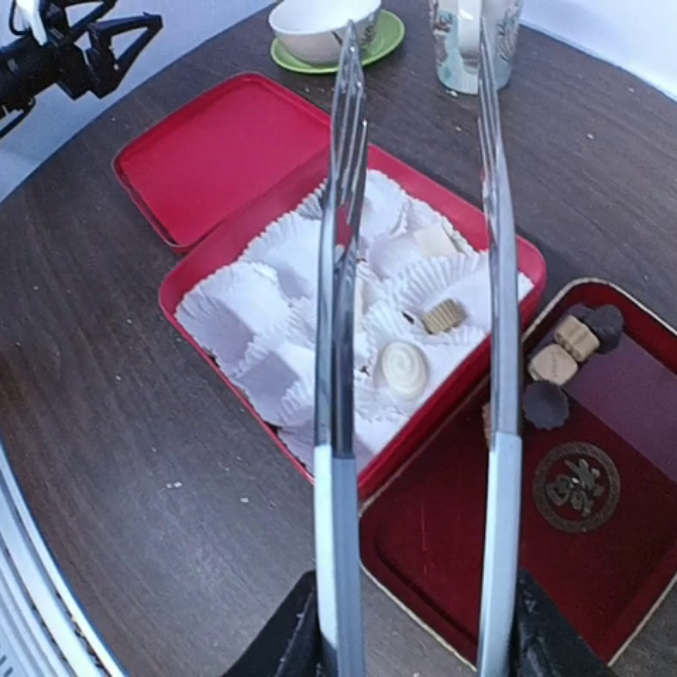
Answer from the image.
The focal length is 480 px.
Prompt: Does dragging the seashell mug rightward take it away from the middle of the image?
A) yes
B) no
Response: A

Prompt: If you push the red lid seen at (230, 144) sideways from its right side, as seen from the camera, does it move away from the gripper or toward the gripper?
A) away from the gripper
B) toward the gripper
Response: A

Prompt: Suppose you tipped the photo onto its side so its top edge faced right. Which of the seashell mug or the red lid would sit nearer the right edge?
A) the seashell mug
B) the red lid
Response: A

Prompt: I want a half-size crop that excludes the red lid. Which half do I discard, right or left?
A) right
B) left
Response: B

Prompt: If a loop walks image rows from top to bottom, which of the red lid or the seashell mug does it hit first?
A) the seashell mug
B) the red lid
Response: A

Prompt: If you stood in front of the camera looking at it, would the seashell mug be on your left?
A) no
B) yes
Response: B

